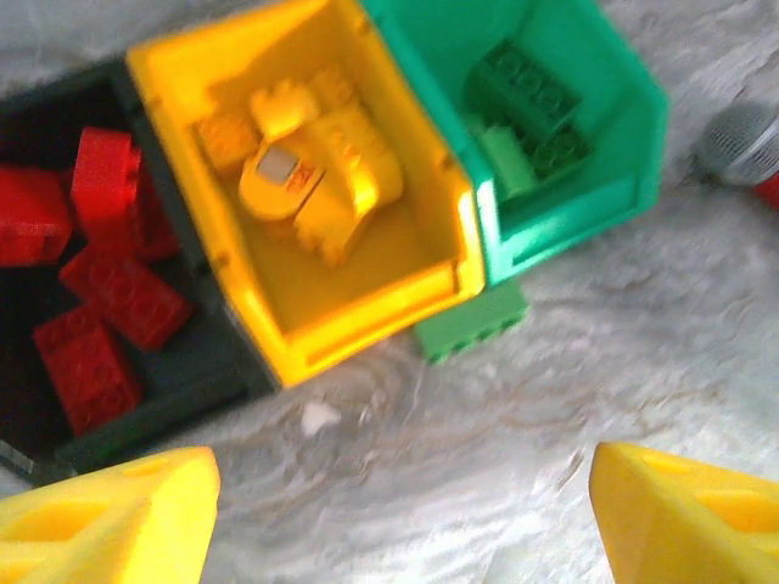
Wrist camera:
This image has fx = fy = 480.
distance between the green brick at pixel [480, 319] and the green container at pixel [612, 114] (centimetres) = 14.3
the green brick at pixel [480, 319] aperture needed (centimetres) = 2.4
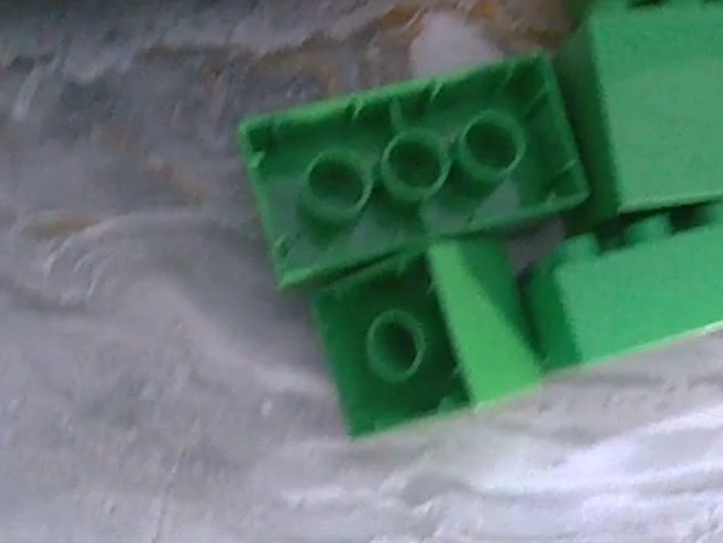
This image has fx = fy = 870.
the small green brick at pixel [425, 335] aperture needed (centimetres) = 4.1
